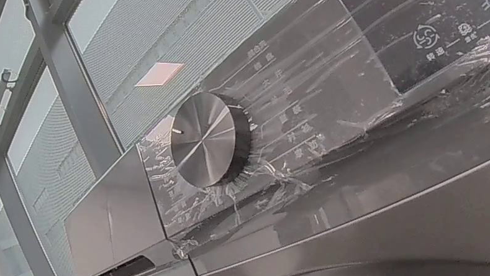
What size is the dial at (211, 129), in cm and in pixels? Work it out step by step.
Actual span ~ 6.0 cm
Edges: (211, 91), (211, 186)
Apparent span = 186 - 91 = 95 px
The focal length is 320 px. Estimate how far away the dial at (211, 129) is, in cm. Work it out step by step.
Distance from the camera = focal length * actual span / apparent span = 320 * 6.0 / 95 = 20.2 cm
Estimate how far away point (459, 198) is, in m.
0.133
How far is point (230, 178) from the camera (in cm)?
19.8
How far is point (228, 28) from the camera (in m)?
1.009
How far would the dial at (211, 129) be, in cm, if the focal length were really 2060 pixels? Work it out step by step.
Distance from the camera = focal length * actual span / apparent span = 2060 * 6.0 / 95 = 130.1 cm
